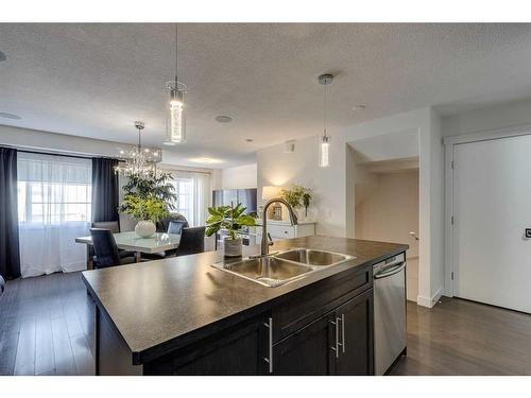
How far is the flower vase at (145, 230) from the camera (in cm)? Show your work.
Opposite edges: (134, 228), (156, 228)
Physical size ≈ 31.2 cm
Size in the image = 156 − 134 = 22 px
Focal length ≈ 260 px
Distance = focal length × physical size ÷ size in the image = 260 × 31.2 ÷ 22 = 368.7 cm
